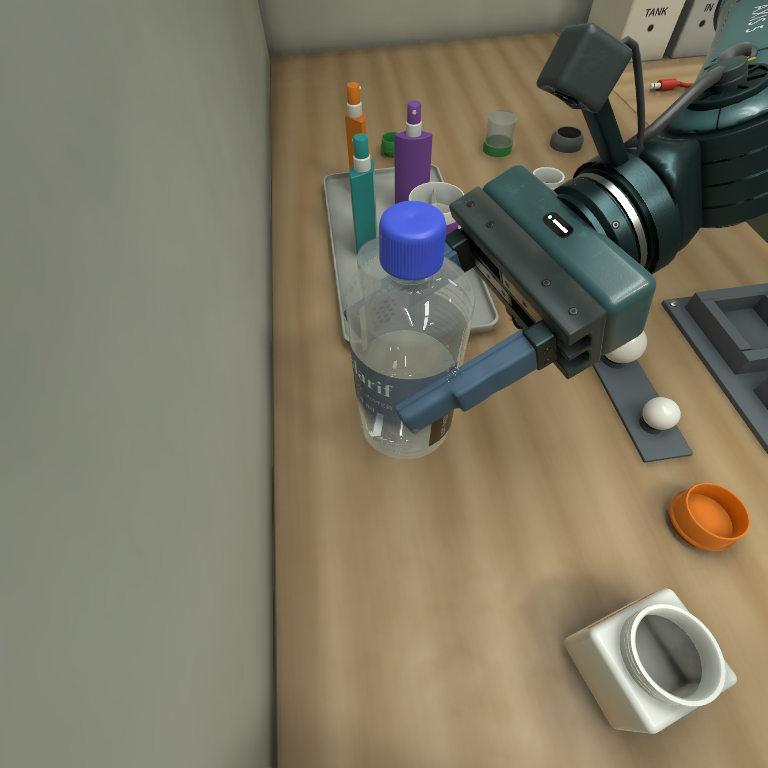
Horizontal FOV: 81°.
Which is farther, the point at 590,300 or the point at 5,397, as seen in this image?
the point at 590,300

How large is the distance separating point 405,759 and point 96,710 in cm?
20.9

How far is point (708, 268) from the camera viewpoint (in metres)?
0.480

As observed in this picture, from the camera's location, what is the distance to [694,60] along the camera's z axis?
78.4 centimetres

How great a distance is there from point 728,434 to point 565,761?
271 millimetres

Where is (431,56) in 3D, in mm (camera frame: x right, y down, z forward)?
(86, -596, 822)

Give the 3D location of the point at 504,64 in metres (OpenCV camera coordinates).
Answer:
(0.212, -0.561, 0.794)

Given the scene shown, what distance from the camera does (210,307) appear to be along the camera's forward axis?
0.840ft

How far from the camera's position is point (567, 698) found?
26.8cm

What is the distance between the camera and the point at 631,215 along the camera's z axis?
0.215 meters

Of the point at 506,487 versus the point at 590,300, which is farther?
the point at 506,487

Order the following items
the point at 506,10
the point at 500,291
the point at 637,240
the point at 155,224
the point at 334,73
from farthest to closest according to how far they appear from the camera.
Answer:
the point at 506,10
the point at 334,73
the point at 500,291
the point at 637,240
the point at 155,224

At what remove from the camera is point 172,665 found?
0.509 ft

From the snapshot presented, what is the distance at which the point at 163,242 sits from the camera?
0.653 feet

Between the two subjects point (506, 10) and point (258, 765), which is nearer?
point (258, 765)

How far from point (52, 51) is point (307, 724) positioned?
32.9 centimetres

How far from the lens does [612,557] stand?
31.3 cm

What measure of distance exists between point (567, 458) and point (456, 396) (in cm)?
18.2

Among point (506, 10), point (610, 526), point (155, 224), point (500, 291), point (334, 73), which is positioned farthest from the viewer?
point (506, 10)

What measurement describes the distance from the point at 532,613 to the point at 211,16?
514 mm

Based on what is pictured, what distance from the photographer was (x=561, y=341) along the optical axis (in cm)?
22.2

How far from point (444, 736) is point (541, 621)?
89mm

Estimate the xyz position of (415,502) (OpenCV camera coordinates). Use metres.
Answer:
(0.024, 0.089, 0.340)
